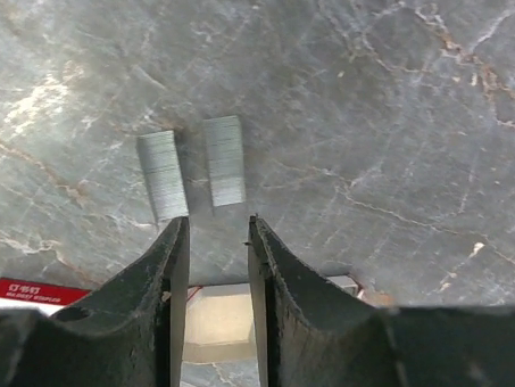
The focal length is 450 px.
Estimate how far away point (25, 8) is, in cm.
12.4
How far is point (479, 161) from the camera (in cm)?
17.7
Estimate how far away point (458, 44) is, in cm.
15.0
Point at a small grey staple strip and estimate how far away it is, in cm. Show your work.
Location: (159, 164)
Opposite edges: (144, 179), (181, 172)
Apparent span = sqrt((181 - 144)^2 + (179 - 172)^2) = 38 px
Physical span: about 1.3 cm
Distance from the camera = focal length * physical span / apparent span = 450 * 1.3 / 38 = 15.4 cm
